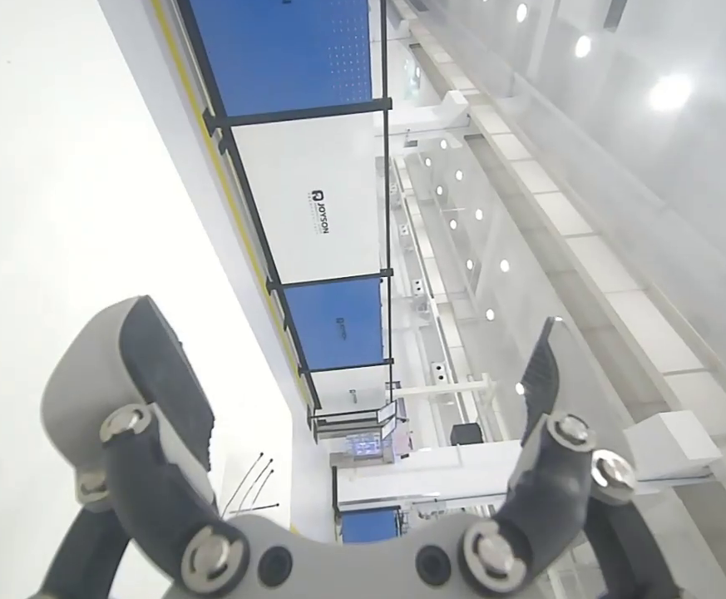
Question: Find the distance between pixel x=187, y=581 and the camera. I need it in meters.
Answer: 0.06 meters

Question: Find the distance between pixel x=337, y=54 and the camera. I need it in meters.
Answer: 1.35 meters

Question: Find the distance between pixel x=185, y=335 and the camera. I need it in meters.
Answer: 0.44 meters

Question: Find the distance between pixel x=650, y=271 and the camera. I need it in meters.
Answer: 3.21 meters

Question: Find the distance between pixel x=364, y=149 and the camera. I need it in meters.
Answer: 1.77 meters

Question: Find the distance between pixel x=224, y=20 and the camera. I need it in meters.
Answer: 1.30 meters

